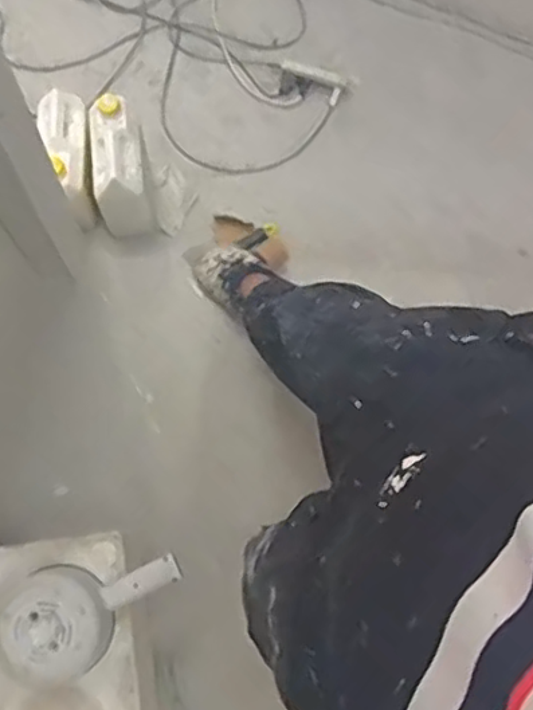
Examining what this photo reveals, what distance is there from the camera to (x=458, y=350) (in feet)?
2.057

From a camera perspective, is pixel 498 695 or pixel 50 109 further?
pixel 50 109

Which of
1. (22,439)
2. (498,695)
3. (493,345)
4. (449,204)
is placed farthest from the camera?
(449,204)

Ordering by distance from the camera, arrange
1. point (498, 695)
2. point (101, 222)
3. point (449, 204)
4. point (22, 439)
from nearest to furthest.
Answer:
point (498, 695)
point (22, 439)
point (101, 222)
point (449, 204)

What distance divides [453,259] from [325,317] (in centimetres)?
84.4

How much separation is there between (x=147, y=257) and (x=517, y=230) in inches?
30.56

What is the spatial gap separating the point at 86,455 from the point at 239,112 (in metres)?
0.804

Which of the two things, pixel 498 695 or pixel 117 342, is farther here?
pixel 117 342

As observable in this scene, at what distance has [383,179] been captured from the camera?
163.9 cm

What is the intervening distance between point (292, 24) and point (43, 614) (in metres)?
1.338

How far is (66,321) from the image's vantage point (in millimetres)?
1405

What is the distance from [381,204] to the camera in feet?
5.364

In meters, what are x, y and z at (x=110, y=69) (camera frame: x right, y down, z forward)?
(-0.343, -0.627, 1.622)

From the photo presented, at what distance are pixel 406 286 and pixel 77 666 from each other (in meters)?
0.980

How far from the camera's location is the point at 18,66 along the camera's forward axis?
159.5 centimetres

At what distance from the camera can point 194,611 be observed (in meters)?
1.355

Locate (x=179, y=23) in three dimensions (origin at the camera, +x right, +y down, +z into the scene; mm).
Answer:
(-196, -739, 1660)

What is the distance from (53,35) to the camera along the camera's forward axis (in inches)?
63.80

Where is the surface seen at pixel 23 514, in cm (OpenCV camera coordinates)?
(-43.9, 28.8, 132.2)

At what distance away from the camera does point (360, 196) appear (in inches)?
64.46

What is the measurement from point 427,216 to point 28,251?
83.1 cm

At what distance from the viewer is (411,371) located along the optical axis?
0.631 metres
